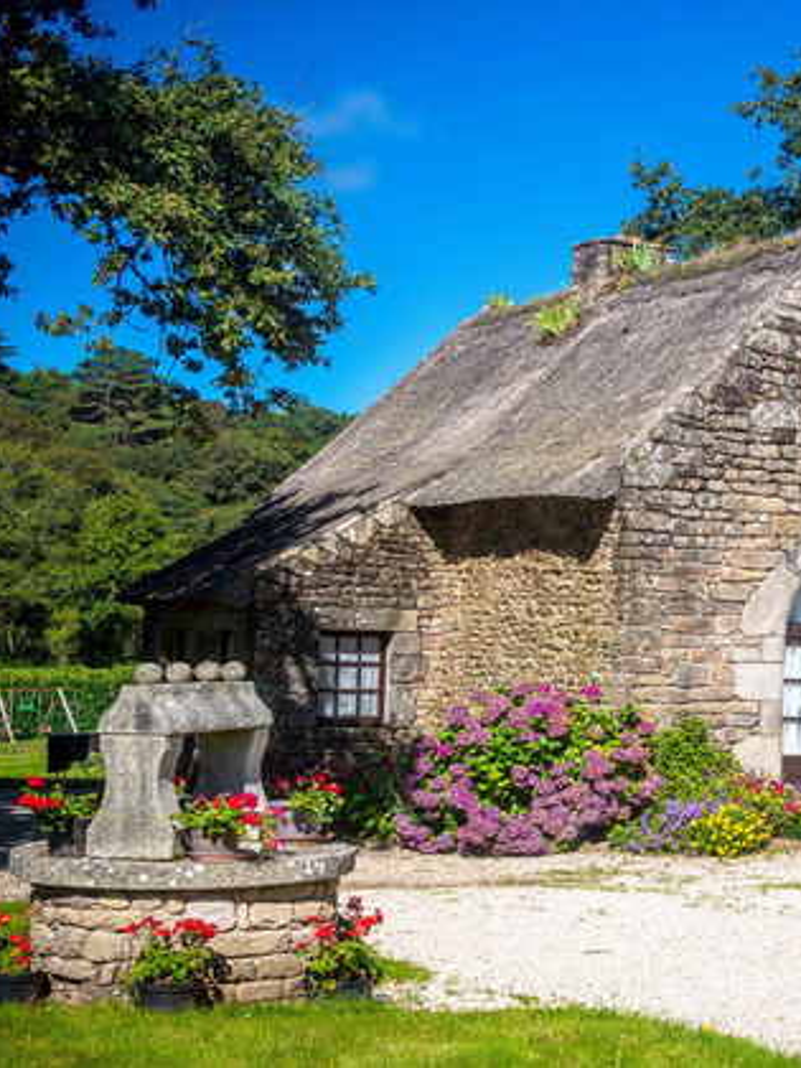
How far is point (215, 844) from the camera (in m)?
7.570
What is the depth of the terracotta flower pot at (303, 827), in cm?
835.2
